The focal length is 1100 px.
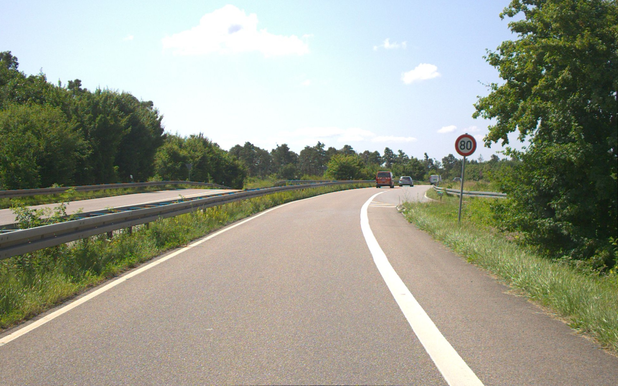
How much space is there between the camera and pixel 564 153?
20.3 metres

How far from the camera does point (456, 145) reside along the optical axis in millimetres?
29874

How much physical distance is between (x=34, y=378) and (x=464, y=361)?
3.45 m

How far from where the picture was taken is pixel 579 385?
8137 mm

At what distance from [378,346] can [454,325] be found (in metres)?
1.72

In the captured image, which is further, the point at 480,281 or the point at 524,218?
the point at 524,218

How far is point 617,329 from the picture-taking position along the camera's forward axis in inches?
399

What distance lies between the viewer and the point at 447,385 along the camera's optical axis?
797 cm

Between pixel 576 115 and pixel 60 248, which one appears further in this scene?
pixel 576 115

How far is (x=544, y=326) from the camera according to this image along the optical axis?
11.1 m

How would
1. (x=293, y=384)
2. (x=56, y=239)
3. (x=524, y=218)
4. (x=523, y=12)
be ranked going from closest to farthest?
(x=293, y=384) < (x=56, y=239) < (x=524, y=218) < (x=523, y=12)

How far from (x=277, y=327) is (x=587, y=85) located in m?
11.9

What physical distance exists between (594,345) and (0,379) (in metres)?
5.17

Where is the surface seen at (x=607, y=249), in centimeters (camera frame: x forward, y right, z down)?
(2013, 548, 110)

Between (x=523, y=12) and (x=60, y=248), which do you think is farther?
(x=523, y=12)

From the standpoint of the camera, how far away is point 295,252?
2099 cm

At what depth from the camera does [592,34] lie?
2074 cm

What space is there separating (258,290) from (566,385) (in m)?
6.73

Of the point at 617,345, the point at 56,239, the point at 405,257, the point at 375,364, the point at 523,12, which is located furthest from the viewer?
the point at 523,12

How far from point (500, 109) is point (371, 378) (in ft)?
48.3

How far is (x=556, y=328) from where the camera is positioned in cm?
1111

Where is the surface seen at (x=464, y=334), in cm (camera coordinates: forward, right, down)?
(1062, 152, 139)

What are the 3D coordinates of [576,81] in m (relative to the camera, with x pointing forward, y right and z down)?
(20.81, 5.08, -2.03)
